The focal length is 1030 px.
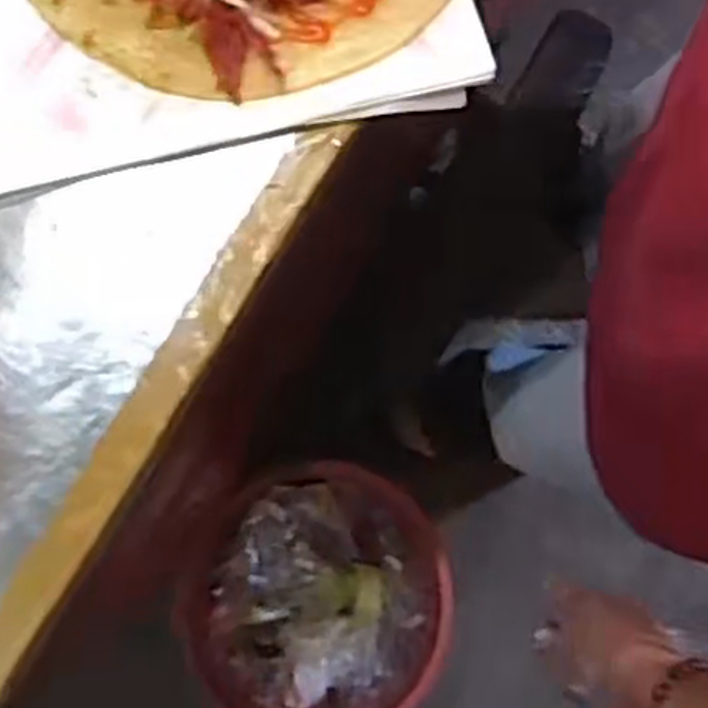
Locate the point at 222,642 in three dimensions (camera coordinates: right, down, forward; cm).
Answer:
(-15.2, 32.1, 126.2)

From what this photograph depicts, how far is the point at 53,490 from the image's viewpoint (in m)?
0.483

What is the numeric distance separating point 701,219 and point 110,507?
0.288 m

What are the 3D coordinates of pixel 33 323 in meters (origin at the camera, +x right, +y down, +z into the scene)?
(-0.151, -0.016, 0.490)

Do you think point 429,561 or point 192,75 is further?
point 429,561

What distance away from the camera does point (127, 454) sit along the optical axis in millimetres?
489

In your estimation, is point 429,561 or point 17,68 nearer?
point 17,68

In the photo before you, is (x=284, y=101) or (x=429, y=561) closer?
(x=284, y=101)

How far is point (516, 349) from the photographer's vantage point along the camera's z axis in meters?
1.452

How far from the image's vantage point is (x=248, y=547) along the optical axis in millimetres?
1296

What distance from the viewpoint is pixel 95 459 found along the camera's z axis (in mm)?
487

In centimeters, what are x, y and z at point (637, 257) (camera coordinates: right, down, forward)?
(12.8, -4.4, 46.5)

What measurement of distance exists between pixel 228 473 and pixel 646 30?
0.956m

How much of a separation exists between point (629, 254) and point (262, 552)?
2.914ft

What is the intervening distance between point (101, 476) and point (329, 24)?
9.52 inches

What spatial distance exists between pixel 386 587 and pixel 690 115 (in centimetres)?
94.4

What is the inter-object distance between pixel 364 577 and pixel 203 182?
0.863m

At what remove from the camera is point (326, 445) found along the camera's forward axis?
1.395 m

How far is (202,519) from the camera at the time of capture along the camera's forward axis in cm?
129.4

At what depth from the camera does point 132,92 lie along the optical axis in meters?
0.494

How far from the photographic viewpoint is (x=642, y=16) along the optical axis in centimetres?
158.4
